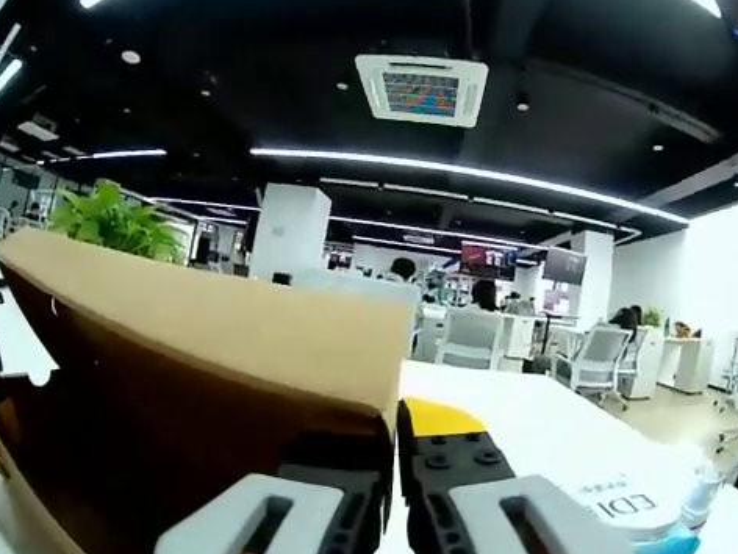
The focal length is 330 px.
depth reading for point (254, 46) (cm): 207
sensor-to-point (516, 421) distance (cm): 53
front-most of point (318, 237), point (582, 144): point (582, 144)
estimated depth of point (644, 370) (cm): 273
